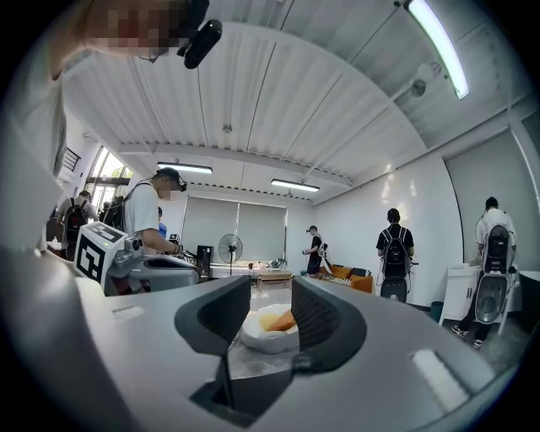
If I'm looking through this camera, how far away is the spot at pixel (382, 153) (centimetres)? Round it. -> Looks like 172 cm.
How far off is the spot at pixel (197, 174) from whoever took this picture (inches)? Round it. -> About 118 in from the camera.
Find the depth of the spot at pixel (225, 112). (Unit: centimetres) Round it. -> I'd say 136 cm.
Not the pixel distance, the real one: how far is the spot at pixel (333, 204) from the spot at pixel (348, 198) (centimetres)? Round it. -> My estimate is 60 cm.
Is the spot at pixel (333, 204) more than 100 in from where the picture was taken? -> yes
